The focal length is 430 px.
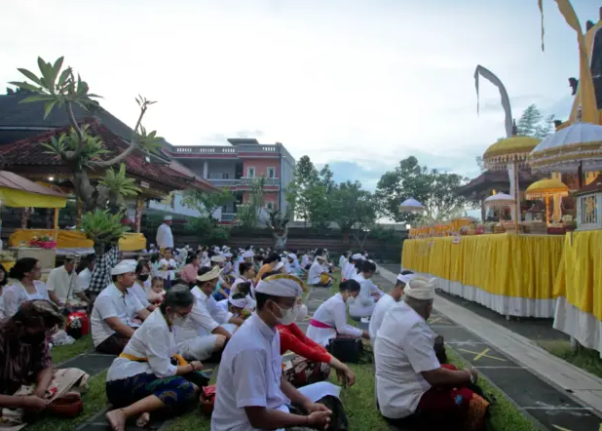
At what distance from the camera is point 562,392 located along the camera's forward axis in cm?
417

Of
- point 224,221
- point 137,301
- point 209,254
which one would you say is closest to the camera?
point 137,301

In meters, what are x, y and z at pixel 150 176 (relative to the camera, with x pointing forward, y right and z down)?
(13.83, -4.76, -1.22)

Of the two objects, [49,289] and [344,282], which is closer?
[344,282]

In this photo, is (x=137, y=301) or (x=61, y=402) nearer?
(x=61, y=402)

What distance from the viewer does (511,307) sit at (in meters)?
7.87

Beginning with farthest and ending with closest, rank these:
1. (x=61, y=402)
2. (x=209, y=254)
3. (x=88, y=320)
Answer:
(x=209, y=254)
(x=88, y=320)
(x=61, y=402)

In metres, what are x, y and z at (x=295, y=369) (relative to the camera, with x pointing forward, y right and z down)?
(4.08, -0.05, 1.46)

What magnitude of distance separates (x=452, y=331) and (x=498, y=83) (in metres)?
11.5

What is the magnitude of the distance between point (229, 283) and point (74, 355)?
4631mm

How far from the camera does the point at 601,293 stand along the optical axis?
188 inches

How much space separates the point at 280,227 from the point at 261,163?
1009cm

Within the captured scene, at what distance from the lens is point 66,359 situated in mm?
5382

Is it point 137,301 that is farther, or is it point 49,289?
point 49,289

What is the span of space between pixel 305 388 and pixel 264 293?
3.13ft

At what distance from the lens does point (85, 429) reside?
3.41m

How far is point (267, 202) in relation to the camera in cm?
3272

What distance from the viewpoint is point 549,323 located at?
769 cm

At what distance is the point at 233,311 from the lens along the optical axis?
6653 millimetres

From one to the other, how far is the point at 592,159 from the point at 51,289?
9.63 meters

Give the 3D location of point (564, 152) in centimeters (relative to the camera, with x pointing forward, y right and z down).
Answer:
(714, 456, -109)

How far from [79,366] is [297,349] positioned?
117 inches

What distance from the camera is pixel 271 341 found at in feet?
8.55
